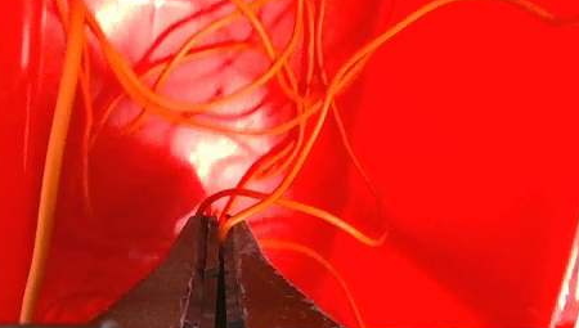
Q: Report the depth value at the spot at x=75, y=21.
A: 13.4 cm.
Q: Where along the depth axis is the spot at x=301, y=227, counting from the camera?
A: 17.8 cm.
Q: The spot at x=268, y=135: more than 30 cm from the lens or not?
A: No.
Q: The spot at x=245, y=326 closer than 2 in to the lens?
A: No.
